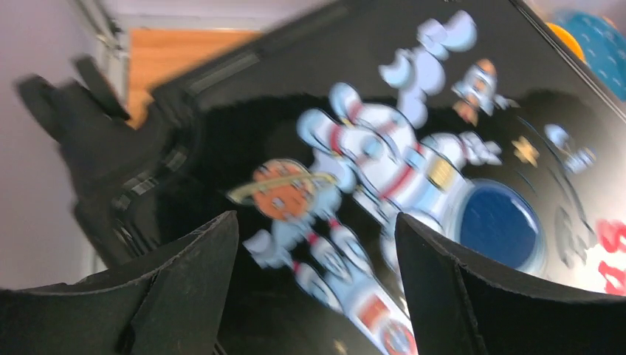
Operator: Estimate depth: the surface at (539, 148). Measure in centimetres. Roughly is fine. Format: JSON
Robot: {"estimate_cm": 23}
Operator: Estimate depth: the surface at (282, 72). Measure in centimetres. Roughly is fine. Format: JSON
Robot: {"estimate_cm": 21}
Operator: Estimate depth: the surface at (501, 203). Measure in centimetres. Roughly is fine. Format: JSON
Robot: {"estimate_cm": 21}
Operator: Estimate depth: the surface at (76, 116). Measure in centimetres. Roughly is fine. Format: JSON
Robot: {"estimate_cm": 18}
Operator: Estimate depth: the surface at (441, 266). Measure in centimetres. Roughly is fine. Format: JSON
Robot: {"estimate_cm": 10}
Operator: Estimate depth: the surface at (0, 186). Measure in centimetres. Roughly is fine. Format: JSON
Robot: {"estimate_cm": 29}
